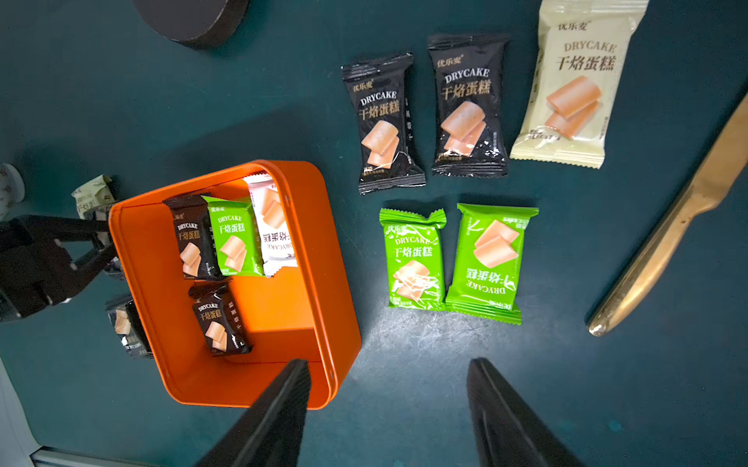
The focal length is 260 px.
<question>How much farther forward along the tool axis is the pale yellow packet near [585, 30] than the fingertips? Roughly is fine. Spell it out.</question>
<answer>One hundred twenty-five millimetres.</answer>
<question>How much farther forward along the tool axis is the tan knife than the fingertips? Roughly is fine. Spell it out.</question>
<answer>Eighty-four millimetres.</answer>
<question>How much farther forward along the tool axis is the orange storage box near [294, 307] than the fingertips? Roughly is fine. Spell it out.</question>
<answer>One hundred forty-four millimetres.</answer>
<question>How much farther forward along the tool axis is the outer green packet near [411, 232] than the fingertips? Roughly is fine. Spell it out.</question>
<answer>One hundred twenty millimetres.</answer>
